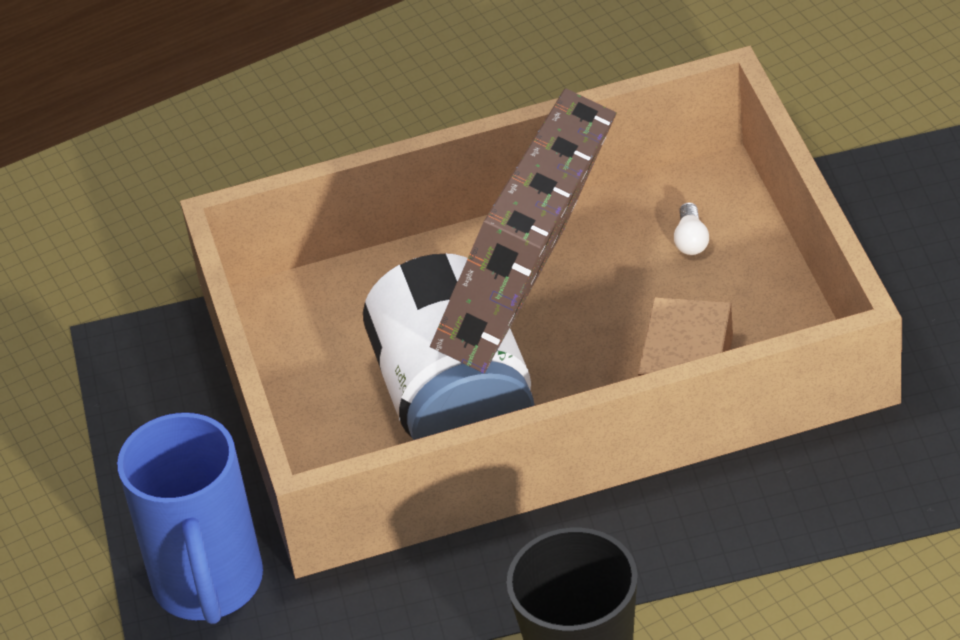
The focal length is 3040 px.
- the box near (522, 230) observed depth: 1.72 m
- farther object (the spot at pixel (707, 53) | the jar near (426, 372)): The spot at pixel (707, 53)
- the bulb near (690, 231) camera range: 1.92 m
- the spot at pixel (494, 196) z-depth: 1.97 m
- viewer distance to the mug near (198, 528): 1.70 m
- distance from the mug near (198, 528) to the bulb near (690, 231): 0.40 m
